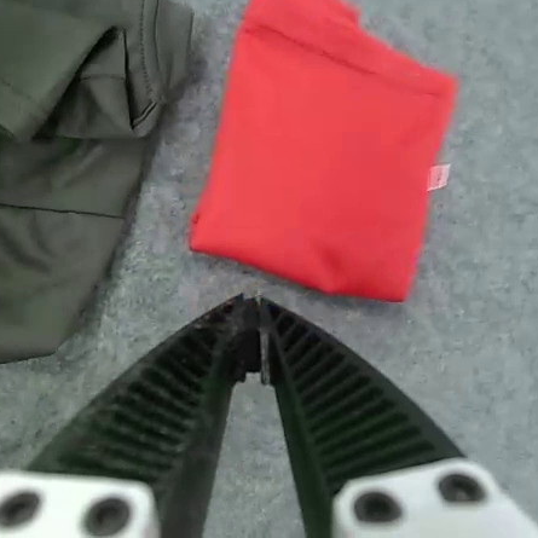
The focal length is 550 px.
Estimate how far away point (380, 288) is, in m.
0.341
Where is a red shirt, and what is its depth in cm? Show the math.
Position in the image: (328, 189)
Endpoints: (294, 280), (358, 17)
Apparent size = sqrt((358 - 294)**2 + (280 - 17)**2) = 271 px
Actual size ~ 17.6 cm
Distance = focal length * actual size / apparent size = 550 * 17.6 / 271 = 35.7 cm
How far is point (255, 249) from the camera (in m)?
0.312
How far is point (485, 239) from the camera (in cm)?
43.3
